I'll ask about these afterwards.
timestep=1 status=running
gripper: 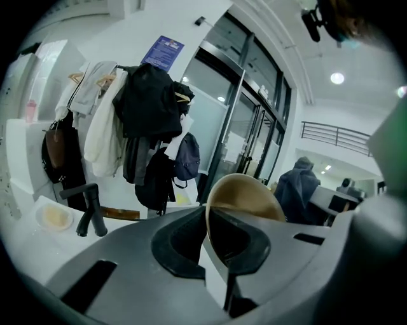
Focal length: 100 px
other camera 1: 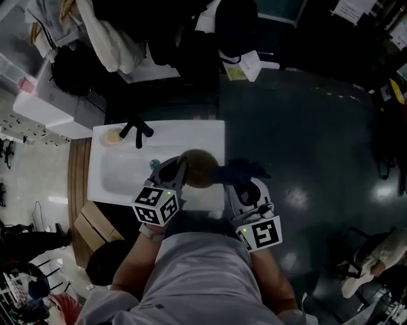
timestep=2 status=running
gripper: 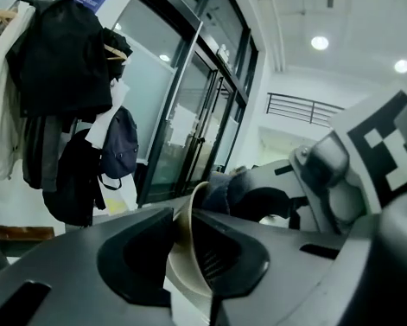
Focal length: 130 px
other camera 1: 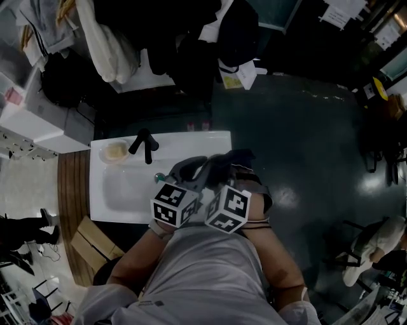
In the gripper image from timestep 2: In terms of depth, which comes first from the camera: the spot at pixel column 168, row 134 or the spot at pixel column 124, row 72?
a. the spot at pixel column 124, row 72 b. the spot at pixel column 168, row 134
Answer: a
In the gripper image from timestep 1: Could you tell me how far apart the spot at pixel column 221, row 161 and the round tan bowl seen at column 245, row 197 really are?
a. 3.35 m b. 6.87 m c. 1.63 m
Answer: c
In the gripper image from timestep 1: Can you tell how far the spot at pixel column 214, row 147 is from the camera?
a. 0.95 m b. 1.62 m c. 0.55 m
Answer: b
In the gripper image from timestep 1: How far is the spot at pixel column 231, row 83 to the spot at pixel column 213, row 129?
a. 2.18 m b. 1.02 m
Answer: b
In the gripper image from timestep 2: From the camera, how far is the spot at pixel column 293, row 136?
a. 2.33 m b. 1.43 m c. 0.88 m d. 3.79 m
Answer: d
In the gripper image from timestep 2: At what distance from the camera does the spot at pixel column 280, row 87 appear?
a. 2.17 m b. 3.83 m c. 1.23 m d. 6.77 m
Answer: b
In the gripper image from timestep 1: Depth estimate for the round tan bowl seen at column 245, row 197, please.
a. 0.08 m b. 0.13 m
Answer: b
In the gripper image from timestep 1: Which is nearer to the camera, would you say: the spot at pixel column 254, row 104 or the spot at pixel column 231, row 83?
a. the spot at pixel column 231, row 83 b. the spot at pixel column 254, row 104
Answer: a
